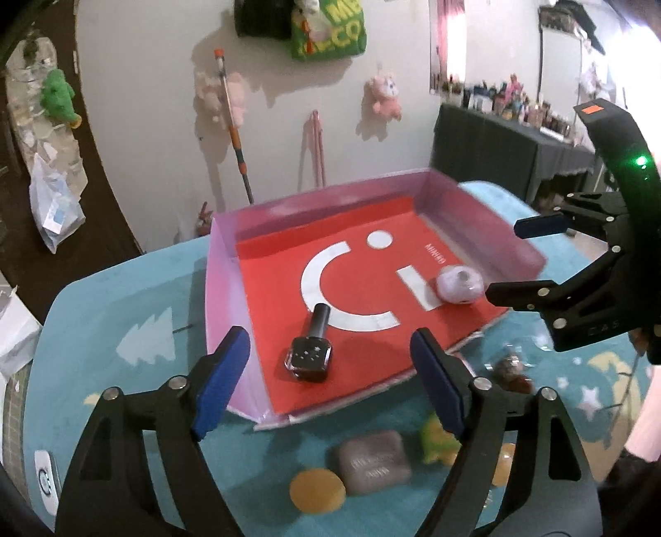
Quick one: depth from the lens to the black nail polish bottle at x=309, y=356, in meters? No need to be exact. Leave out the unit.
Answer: 0.19
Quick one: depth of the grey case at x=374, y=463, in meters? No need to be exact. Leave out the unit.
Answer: 0.13
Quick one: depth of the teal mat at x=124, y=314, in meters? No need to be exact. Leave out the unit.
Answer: 0.26
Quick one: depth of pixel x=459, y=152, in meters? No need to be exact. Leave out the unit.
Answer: 1.19
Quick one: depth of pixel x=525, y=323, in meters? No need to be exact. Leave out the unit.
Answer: 0.21
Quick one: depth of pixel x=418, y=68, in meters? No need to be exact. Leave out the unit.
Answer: 1.00
